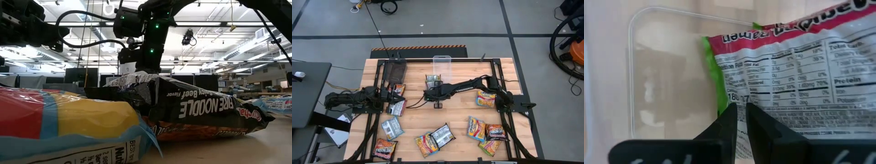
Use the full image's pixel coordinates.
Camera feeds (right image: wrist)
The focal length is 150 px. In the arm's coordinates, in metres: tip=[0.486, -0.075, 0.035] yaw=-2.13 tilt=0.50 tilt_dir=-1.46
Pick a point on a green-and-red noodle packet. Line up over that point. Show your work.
Green-and-red noodle packet: pixel (789, 82)
Spot straight below the gripper: (725, 100)
Offset right in the picture: about 0.021 m
Offset up in the picture: about 0.020 m
Picture right, in the arm's axes = (cos(yaw), sin(yaw)) = (cos(-2.13), sin(-2.13)) = (-0.531, -0.848)
Picture up, in the arm's axes = (-sin(yaw), cos(yaw)) = (0.848, -0.531)
Move = offset right * picture right + offset up * picture up = 0.021 * (-0.531, -0.848) + 0.020 * (0.848, -0.531) = (0.006, -0.028) m
Goal = tip + move = (0.486, -0.075) + (0.006, -0.028) = (0.492, -0.103) m
Length of the move = sqrt(0.006^2 + (-0.028)^2) = 0.029 m
Lined up before the move (within 0.02 m)? 0.029 >= 0.02, so no
